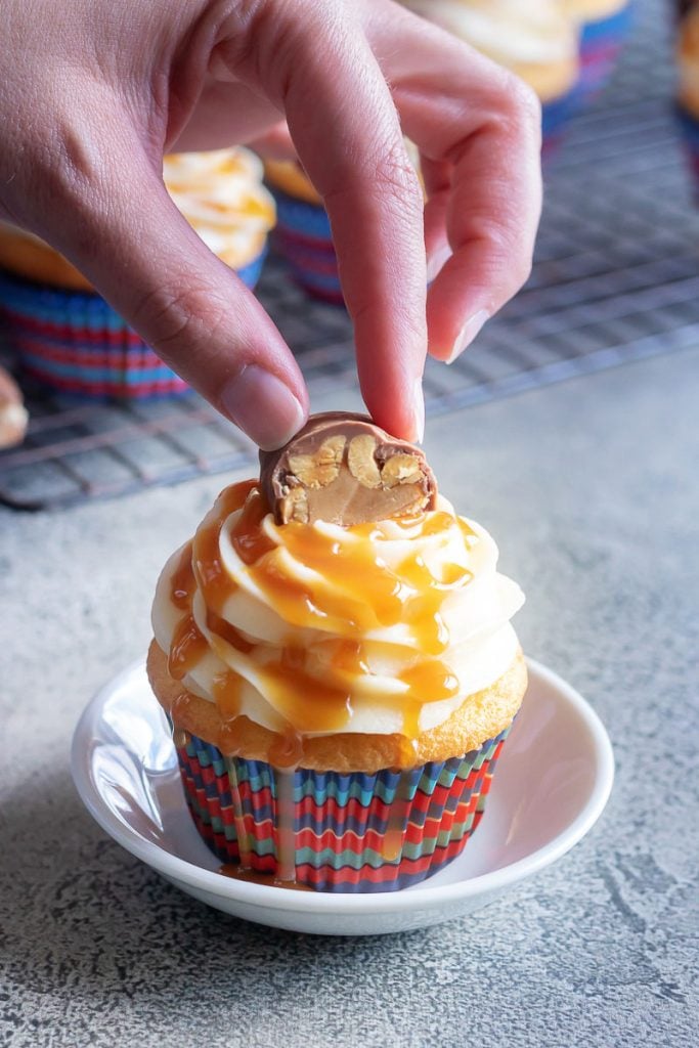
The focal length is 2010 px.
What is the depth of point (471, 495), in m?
0.559
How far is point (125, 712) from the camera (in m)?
0.413
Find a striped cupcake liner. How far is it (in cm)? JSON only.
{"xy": [338, 817], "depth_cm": 37.6}
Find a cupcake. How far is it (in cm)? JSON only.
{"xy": [337, 665], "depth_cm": 36.2}
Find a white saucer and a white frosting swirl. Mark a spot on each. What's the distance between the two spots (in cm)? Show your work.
White saucer: at (490, 862), depth ≈ 39.3 cm
White frosting swirl: at (345, 612), depth ≈ 36.4 cm
Difference across the image ≈ 5.7 cm
Depth difference = 39.3 - 36.4 = 2.9 cm
Total distance = √(difference across the image² + depth difference²) = √(5.7² + 2.9²) = 6.4 cm
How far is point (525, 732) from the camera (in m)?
0.416
